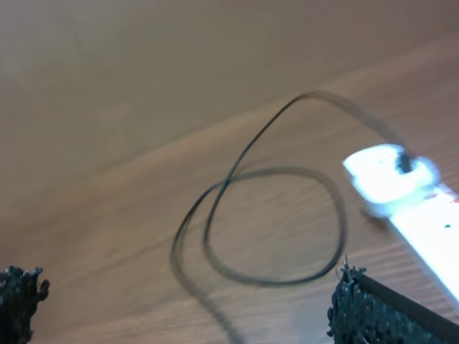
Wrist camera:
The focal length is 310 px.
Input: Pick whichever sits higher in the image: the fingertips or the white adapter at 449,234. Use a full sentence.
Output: The white adapter at 449,234 is higher in the image.
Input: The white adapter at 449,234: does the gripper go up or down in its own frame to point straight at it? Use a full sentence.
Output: In the gripper's own frame, the vertical direction toward the white adapter at 449,234 is down.
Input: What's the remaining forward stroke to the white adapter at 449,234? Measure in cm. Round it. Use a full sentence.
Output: The along-axis distance from the fingertips to the white adapter at 449,234 works out to 16 centimeters.
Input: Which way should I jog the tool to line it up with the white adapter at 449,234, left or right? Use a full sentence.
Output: To line up with the white adapter at 449,234, the gripper must shift right.
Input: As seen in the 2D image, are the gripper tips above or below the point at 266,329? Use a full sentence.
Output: The gripper tips appear above the point at 266,329 in the 2D image.
